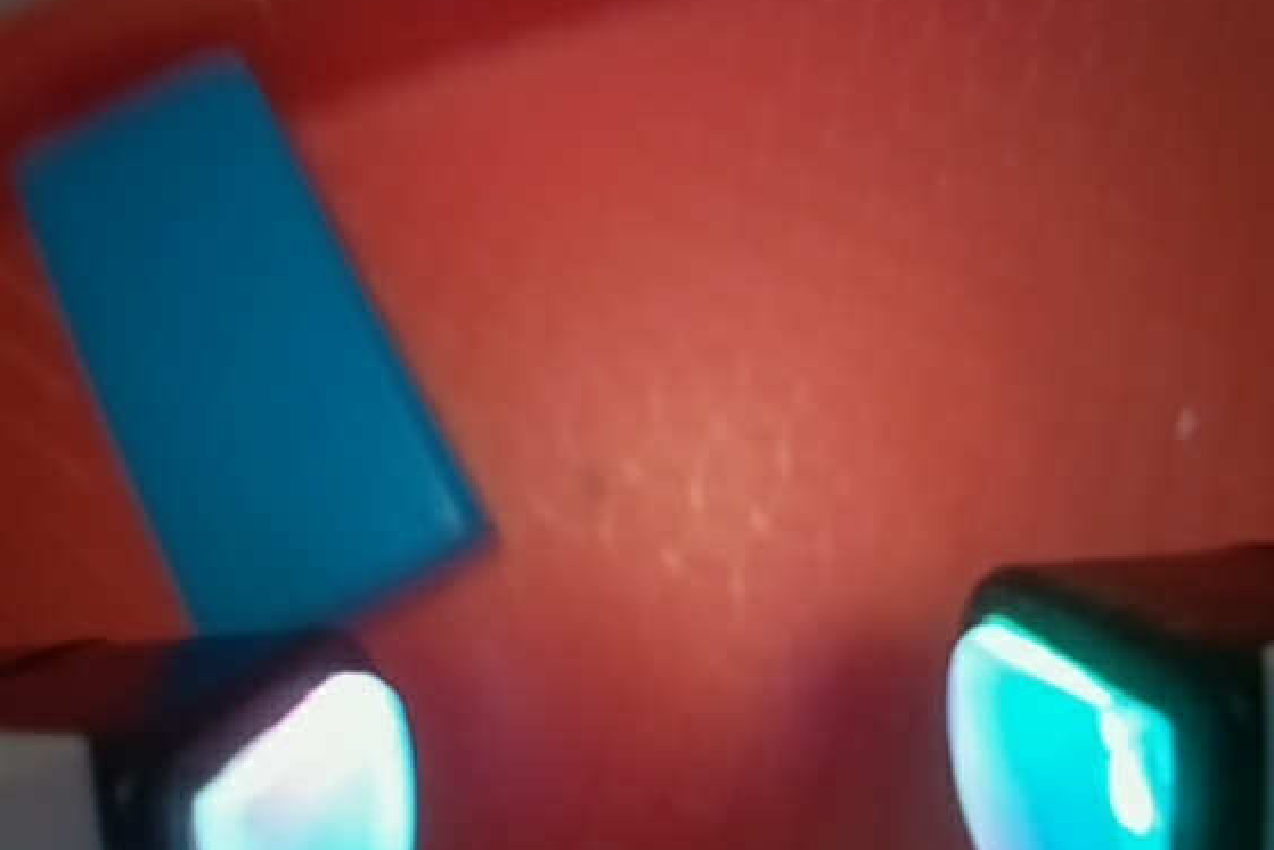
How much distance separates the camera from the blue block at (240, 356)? 9.4 cm
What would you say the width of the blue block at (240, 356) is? 3.6 cm
